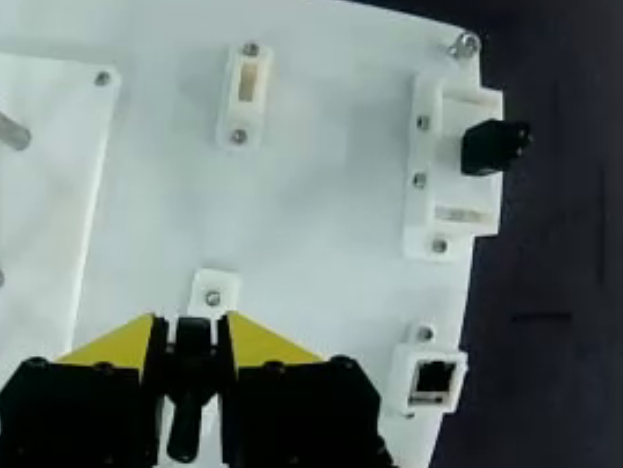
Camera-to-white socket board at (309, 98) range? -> approximately 6.7 inches
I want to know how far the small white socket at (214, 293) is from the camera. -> approximately 6.4 inches
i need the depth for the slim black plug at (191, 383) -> approximately 4.3 inches
